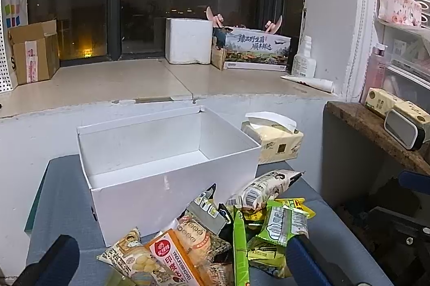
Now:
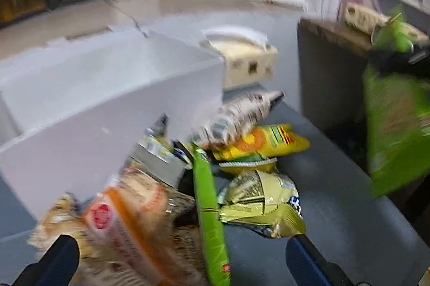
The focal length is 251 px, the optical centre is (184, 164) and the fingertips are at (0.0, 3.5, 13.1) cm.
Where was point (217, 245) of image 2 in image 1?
[243, 271]
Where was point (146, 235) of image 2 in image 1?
[194, 264]
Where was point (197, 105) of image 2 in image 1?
[237, 178]
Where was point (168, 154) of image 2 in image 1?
[215, 212]
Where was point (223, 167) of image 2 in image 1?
[250, 225]
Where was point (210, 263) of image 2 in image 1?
[237, 282]
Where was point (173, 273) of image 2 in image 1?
out of view
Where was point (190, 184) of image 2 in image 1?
[228, 234]
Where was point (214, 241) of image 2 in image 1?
[242, 269]
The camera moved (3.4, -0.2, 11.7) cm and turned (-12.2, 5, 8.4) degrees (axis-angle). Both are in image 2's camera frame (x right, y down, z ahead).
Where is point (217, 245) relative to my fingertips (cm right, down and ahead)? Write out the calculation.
In image 1: (243, 271)
Lens distortion: too large to triangulate
Depth by eye ≈ 17.0 cm
Right of the camera ≈ 2.3 cm
Down from the camera ≈ 5.8 cm
From the fingertips = (right, down, depth) - fingertips = (2.3, 5.8, 17.0) - (0.0, 3.5, 13.1) = (2.3, 2.3, 3.9) cm
Between the fingers? no
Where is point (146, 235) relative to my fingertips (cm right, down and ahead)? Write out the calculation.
In image 1: (194, 264)
Lens distortion: too large to triangulate
Depth by eye ≈ 22.3 cm
Right of the camera ≈ -3.5 cm
Down from the camera ≈ 6.6 cm
From the fingertips = (right, down, depth) - fingertips = (-3.5, 6.6, 22.3) - (0.0, 3.5, 13.1) = (-3.5, 3.1, 9.2) cm
Between the fingers? no
